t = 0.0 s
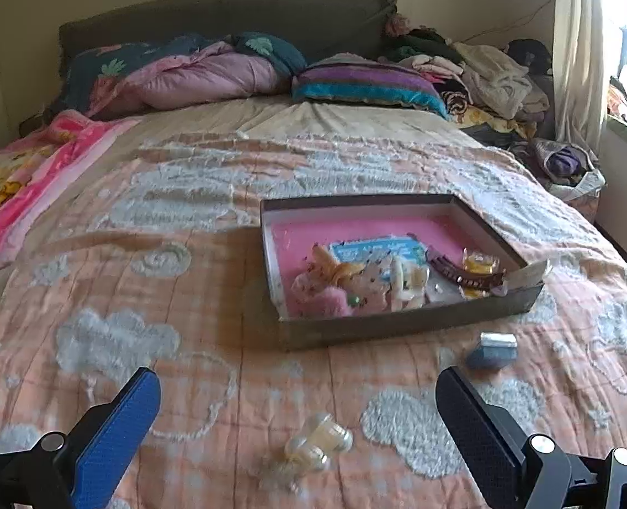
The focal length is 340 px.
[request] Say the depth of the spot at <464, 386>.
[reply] about 92 mm
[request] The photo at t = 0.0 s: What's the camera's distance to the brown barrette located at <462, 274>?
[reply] about 347 mm
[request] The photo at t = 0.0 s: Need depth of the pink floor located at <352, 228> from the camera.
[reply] about 465 mm
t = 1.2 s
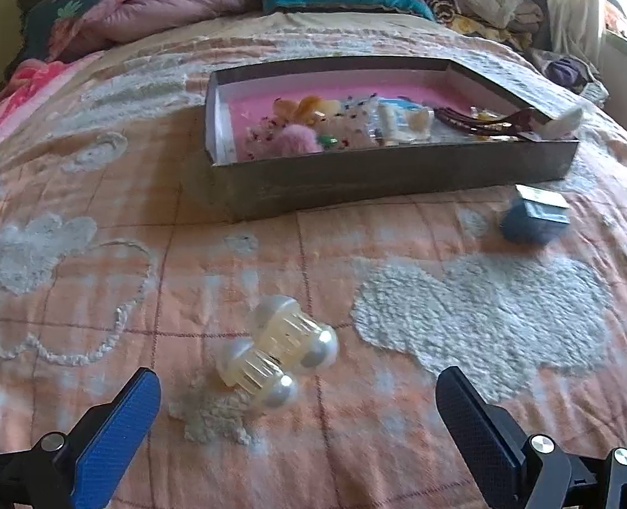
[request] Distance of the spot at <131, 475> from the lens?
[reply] about 106 mm
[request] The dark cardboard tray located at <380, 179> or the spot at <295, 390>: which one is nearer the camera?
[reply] the spot at <295, 390>
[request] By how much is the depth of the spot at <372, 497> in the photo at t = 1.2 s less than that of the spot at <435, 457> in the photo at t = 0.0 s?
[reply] 110 mm
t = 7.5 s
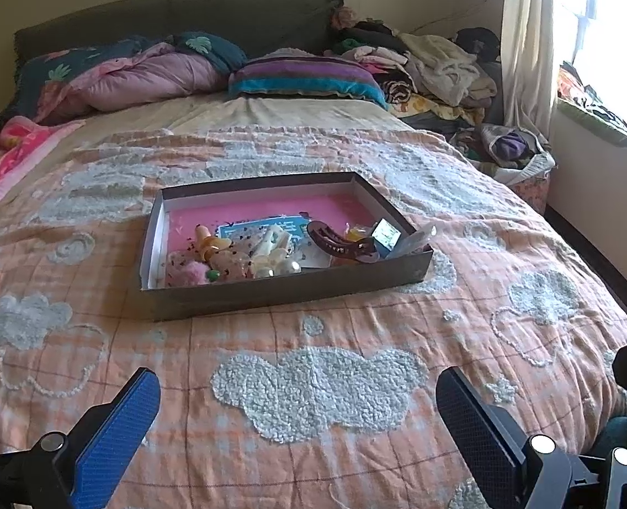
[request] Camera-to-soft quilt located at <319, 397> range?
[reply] about 256 mm
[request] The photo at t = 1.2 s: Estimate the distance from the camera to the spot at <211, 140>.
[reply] about 206 mm
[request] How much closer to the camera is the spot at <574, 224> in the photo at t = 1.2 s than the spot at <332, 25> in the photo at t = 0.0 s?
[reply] 1535 mm
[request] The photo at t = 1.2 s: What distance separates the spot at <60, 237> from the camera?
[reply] about 195 mm
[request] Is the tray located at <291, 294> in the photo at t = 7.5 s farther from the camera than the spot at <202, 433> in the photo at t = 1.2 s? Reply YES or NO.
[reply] YES
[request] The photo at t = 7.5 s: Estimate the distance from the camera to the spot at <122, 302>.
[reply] about 310 mm
